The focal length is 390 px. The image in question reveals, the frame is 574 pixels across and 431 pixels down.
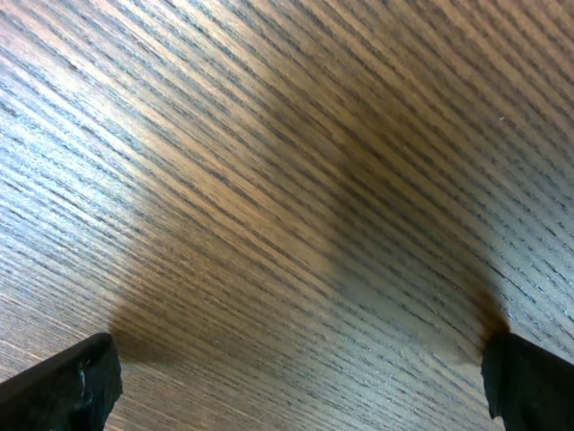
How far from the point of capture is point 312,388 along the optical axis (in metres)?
0.10

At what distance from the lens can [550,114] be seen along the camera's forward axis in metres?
0.07

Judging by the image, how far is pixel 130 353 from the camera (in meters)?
0.10

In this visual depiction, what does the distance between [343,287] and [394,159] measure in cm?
3.2

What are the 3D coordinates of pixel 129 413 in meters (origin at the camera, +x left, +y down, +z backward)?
(0.045, 0.057, -0.115)

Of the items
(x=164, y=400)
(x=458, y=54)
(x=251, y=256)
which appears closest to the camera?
(x=458, y=54)

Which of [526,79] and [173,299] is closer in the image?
[526,79]

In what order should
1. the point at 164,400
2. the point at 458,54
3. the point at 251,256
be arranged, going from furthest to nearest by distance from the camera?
the point at 164,400, the point at 251,256, the point at 458,54

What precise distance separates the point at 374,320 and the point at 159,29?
7.7 centimetres

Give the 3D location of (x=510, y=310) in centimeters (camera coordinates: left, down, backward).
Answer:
(-5.4, 2.3, -9.0)

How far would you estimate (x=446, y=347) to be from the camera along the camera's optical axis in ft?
0.32

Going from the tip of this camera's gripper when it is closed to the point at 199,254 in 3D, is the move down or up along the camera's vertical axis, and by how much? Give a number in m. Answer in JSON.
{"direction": "up", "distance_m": 0.025}

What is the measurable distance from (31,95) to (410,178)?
7.6 centimetres

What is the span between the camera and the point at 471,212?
0.08 meters

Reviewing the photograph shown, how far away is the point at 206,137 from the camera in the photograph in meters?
0.08

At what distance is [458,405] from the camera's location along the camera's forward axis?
0.11 metres

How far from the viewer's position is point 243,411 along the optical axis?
111 millimetres

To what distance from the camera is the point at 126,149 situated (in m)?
0.08

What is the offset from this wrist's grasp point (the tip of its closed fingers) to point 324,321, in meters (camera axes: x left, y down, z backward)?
(-0.004, -0.008, 0.000)

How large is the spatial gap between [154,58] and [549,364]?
0.317ft

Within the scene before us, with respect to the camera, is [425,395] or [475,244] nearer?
[475,244]

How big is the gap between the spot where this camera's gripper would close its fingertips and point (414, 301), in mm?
29

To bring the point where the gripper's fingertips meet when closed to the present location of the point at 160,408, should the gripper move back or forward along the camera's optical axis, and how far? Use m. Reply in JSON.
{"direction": "forward", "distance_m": 0.018}

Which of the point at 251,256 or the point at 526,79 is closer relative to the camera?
the point at 526,79

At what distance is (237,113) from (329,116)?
0.02 m

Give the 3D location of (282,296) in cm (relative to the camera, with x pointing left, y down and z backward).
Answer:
(0.1, 1.9, -9.3)

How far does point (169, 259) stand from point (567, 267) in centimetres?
9.1
